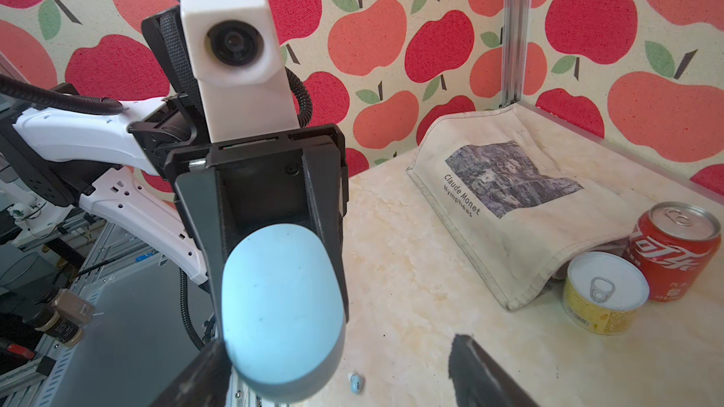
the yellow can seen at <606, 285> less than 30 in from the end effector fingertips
yep
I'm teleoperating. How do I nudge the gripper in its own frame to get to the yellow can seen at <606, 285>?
right: 12.7 in, then down: 6.6 in, then forward: 8.1 in
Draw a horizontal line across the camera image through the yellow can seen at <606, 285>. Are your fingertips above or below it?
below
